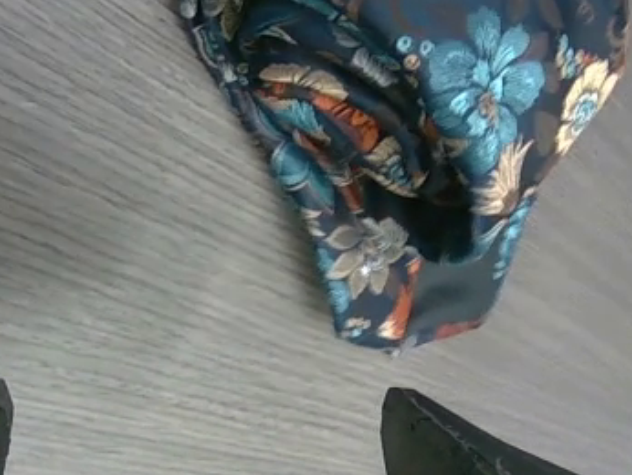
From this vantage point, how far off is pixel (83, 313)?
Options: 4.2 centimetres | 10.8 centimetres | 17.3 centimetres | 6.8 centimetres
17.3 centimetres

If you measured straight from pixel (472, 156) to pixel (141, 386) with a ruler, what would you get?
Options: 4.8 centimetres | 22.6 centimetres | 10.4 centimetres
10.4 centimetres

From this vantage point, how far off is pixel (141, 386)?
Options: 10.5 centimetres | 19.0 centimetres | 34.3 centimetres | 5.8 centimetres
19.0 centimetres

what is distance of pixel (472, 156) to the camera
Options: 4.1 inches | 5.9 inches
5.9 inches

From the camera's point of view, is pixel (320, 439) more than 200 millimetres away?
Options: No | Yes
Yes

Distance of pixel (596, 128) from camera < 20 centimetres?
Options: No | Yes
No

